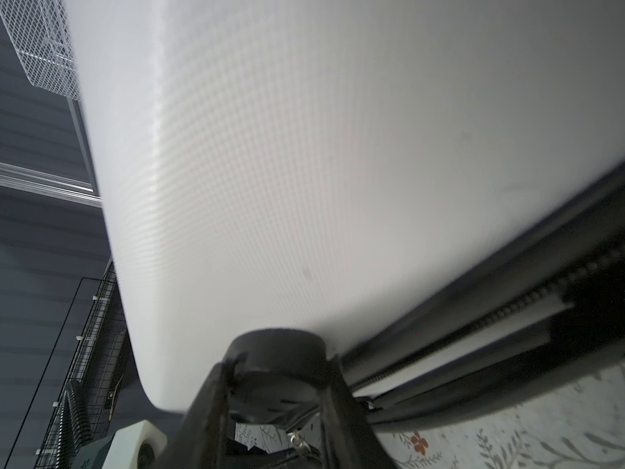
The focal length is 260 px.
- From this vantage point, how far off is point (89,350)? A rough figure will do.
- 22 inches
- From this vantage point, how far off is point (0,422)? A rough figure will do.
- 18 inches
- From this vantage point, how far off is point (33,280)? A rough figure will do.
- 22 inches
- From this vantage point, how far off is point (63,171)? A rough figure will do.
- 25 inches
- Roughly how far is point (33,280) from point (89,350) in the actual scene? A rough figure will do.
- 9 inches
